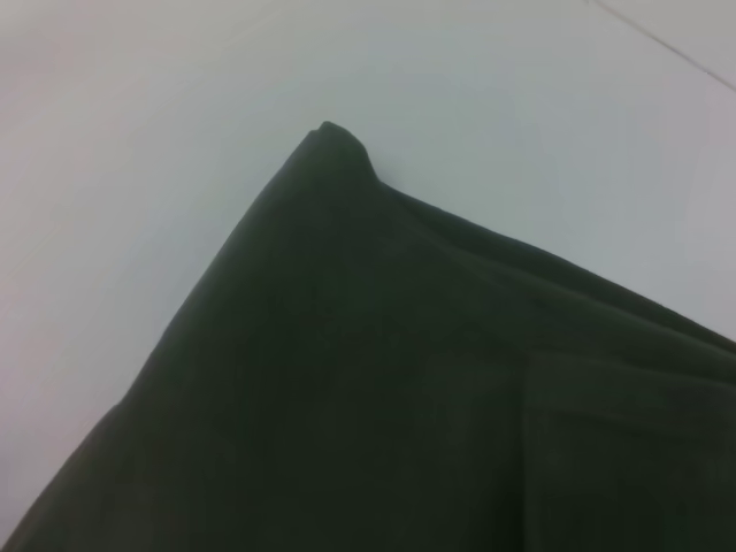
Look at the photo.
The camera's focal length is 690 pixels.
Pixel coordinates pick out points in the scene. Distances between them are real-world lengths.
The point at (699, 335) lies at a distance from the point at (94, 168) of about 262 mm.
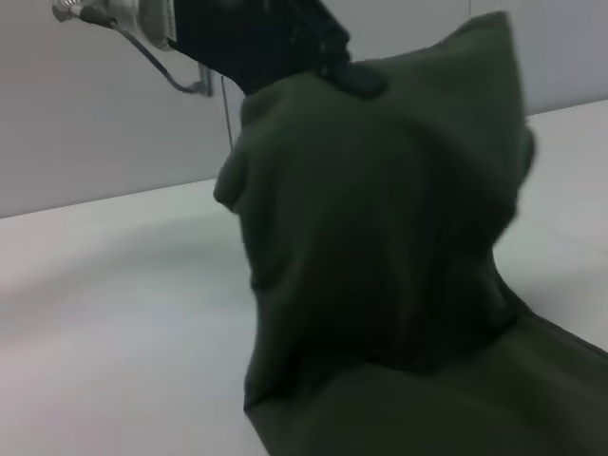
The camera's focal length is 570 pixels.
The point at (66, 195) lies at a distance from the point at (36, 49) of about 174 mm.
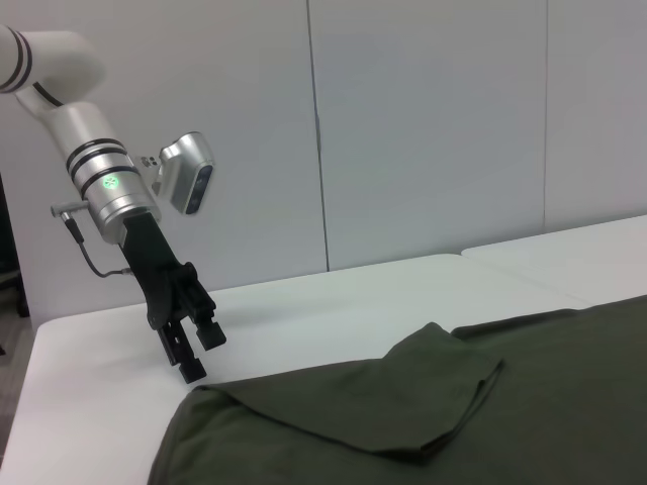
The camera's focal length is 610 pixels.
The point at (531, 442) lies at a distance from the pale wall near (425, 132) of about 577 mm.
